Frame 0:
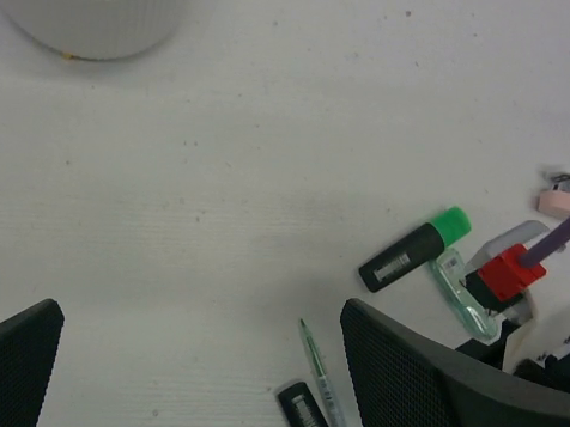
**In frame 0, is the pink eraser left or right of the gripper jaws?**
Right

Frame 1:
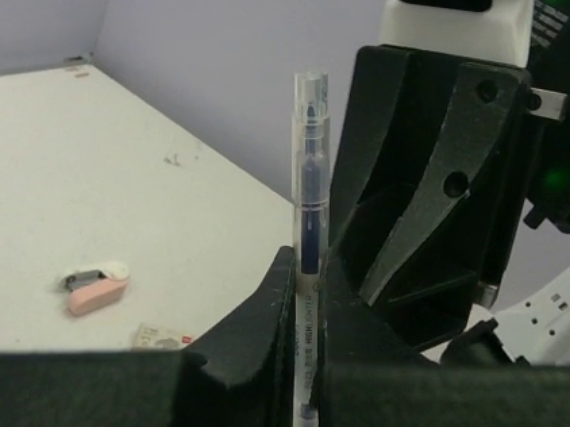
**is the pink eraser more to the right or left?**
Left

